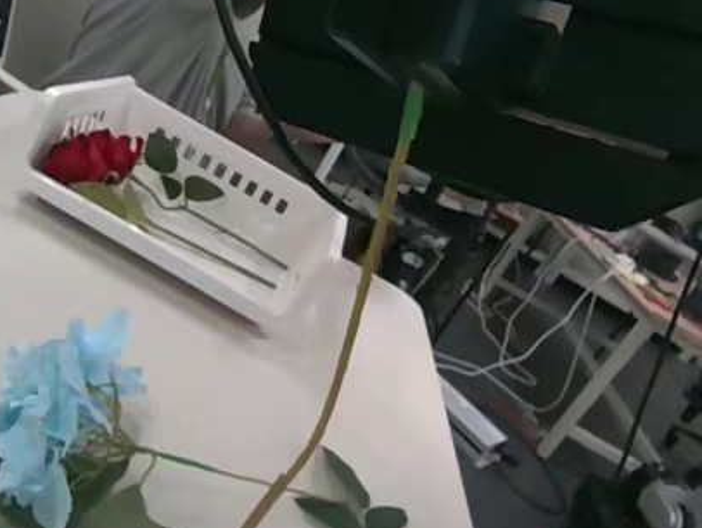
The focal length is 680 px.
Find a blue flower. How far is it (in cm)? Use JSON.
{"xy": [45, 404], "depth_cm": 38.8}
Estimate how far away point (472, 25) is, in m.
0.118
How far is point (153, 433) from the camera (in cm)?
52.4
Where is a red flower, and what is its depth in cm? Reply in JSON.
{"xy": [83, 158], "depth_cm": 75.5}
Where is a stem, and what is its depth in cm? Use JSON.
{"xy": [415, 96], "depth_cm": 14.8}
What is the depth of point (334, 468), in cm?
60.1
